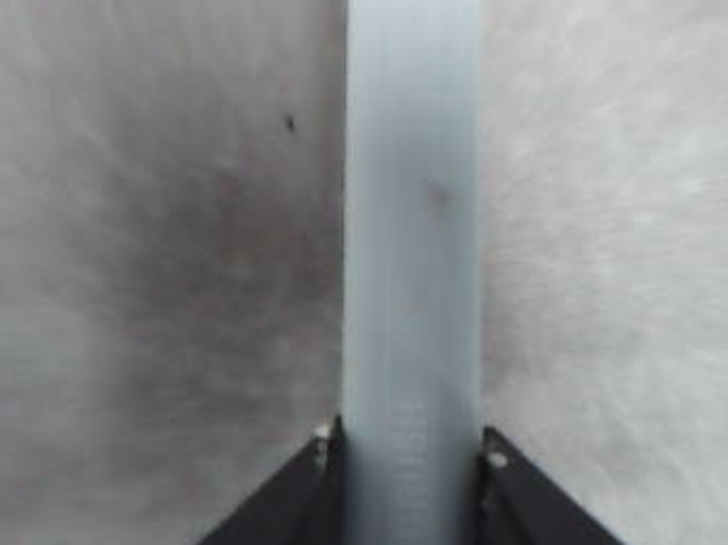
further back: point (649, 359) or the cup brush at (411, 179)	point (649, 359)
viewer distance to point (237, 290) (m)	0.253
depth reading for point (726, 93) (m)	0.297
